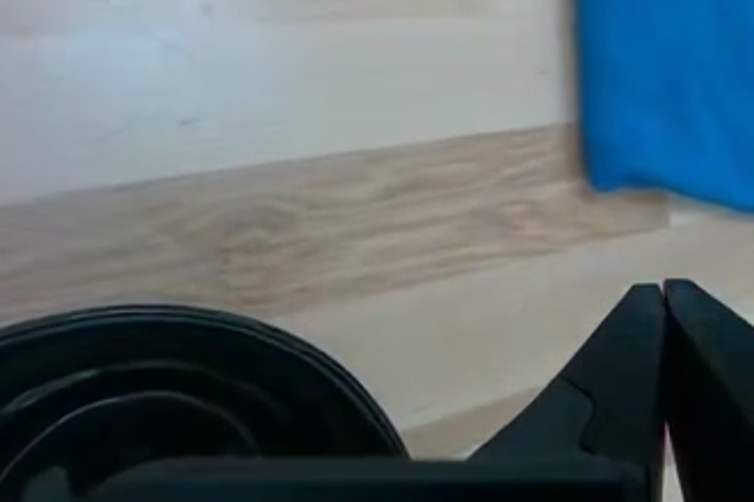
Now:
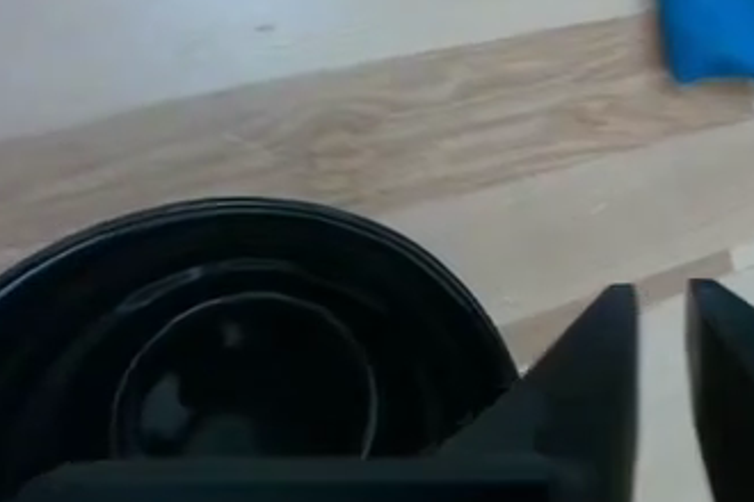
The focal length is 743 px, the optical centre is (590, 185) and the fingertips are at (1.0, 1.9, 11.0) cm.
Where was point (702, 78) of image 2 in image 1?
[619, 188]
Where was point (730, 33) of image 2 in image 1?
[647, 146]
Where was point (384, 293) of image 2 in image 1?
[291, 399]
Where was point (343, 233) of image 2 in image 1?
[253, 342]
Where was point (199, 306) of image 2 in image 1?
[93, 405]
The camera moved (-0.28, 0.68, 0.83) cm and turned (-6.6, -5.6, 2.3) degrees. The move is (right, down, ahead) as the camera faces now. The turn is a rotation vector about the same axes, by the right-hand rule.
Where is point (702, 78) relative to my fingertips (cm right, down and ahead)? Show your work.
In image 1: (619, 188)
Lens distortion: small
With the camera's turn undone = (619, 188) rotated by (6.6, 5.6, -2.3) degrees = (691, 99)
Parallax in y = 99 - 78 = 21 px
Pixels from centre = 99 - 185 = -86 px
Depth = (focal length * move down - pixels from centre * move ahead) / parallax = (743 * 0.68 - (-86) * 0.83) / 21 = (505.24 - (-71.38)) / 21 = 576.62 / 21 = 27.5 cm
Right of the camera = (x - centre x) * depth / focal length = (702 - 590) * 27.5 / 743 = 4.1 cm
Down from the camera = (y - centre y) * depth / focal length = (78 - 185) * 27.5 / 743 = -4.0 cm
From the fingertips = (right, down, depth) - fingertips = (4.1, -4.0, 27.5) - (1.0, 1.9, 11.0) = (3.1, -5.9, 16.5) cm
Between the fingers? no
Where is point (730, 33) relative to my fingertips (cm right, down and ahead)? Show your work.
In image 1: (647, 146)
Lens distortion: small, but the parallax is too slight for a reliable depth
Depth by eye ~ 26.3 cm
Right of the camera = (x - centre x) * depth / focal length = (730 - 590) * 26.3 / 743 = 5.0 cm
Down from the camera = (y - centre y) * depth / focal length = (33 - 185) * 26.3 / 743 = -5.4 cm
From the fingertips = (right, down, depth) - fingertips = (5.0, -5.4, 26.3) - (1.0, 1.9, 11.0) = (4.0, -7.3, 15.3) cm
Between the fingers? no
